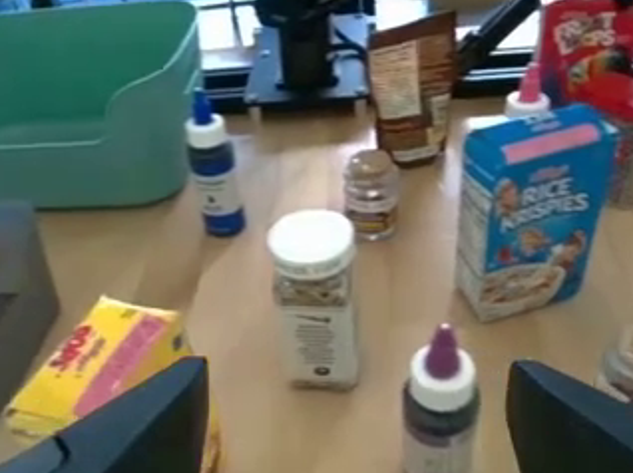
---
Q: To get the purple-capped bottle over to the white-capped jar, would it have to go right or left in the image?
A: left
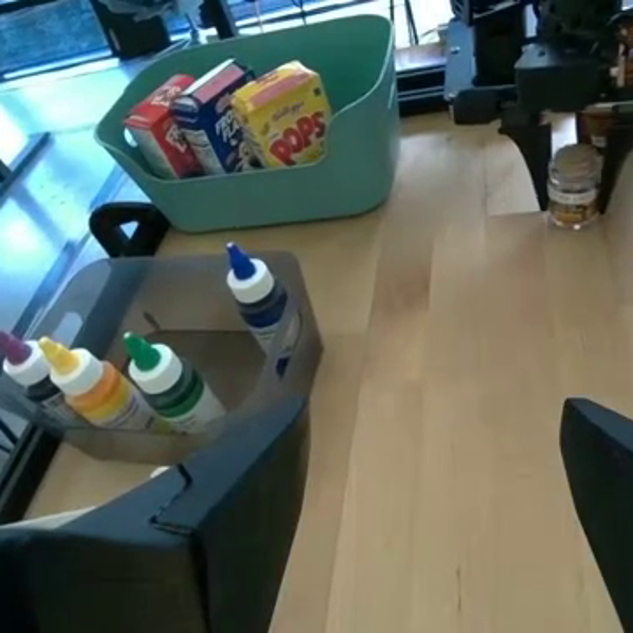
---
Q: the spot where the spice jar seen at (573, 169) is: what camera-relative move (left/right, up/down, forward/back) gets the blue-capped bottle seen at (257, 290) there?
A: right by 23.2 cm, up by 9.9 cm and forward by 7.0 cm
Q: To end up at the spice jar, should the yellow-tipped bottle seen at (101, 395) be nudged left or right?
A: right
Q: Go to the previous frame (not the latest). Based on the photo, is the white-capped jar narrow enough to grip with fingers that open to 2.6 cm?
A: no
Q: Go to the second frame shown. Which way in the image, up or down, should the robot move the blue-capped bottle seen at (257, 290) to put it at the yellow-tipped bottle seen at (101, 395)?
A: down
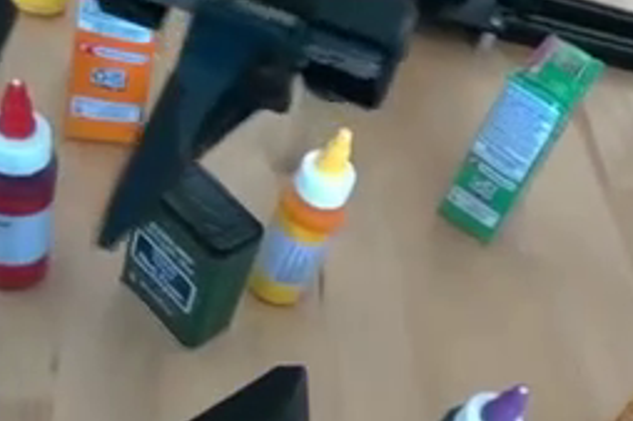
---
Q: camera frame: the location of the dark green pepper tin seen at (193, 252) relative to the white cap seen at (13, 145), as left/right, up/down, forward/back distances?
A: right by 6.5 cm, down by 4.3 cm and forward by 3.3 cm
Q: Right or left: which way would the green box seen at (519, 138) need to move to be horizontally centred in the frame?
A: left
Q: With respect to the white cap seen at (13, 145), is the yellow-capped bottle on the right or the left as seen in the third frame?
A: right
